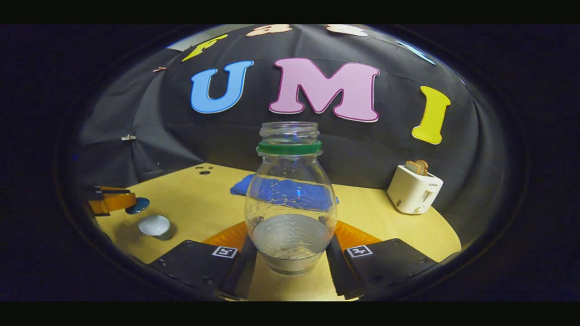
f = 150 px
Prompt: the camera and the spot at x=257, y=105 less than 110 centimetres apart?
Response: Yes

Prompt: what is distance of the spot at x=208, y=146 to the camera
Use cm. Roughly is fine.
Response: The camera is 67 centimetres from the spot at x=208, y=146.

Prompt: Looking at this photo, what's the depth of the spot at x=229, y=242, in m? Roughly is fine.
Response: It's roughly 0.09 metres from the lens.

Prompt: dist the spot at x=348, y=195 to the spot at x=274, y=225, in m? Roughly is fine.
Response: Approximately 0.50 metres.

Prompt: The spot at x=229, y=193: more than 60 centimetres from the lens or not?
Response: No

